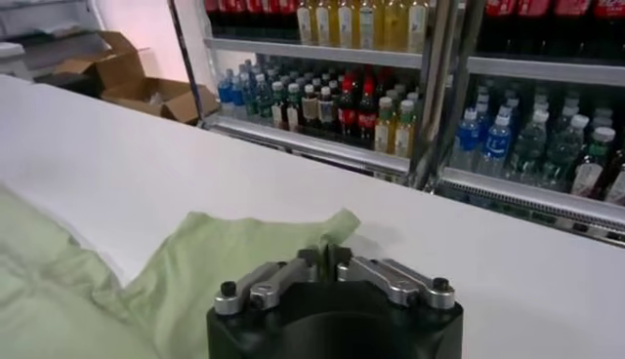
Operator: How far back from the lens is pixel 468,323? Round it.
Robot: 7in
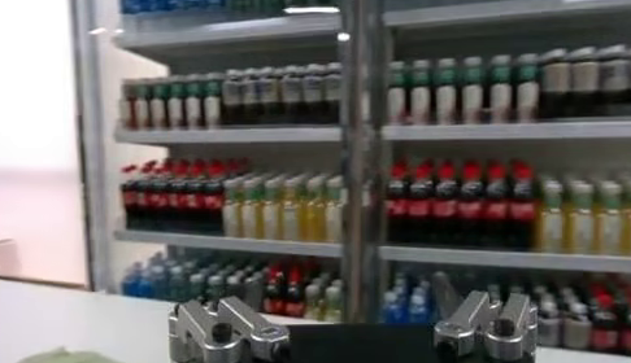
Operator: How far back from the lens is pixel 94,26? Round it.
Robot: 63in
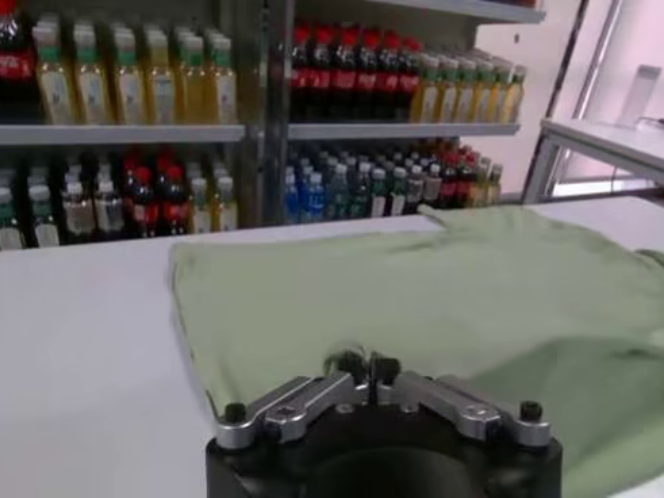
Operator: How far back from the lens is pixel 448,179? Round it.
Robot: 60in
